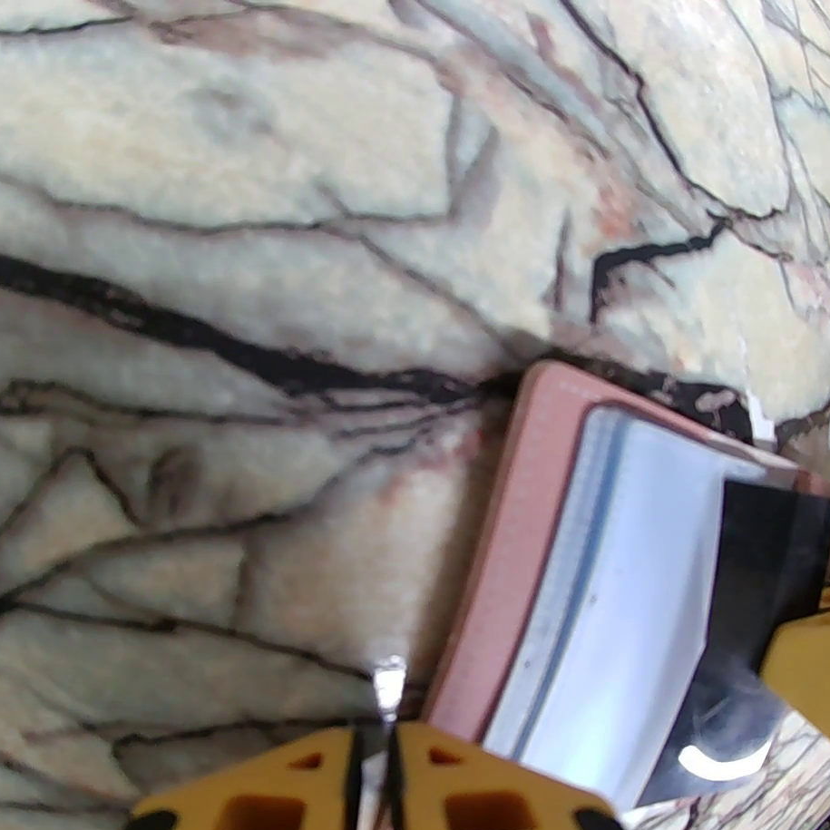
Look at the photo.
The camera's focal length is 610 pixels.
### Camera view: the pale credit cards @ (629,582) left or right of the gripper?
right

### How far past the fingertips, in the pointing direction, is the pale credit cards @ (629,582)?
around 16 mm

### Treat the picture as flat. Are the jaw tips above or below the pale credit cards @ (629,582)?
below

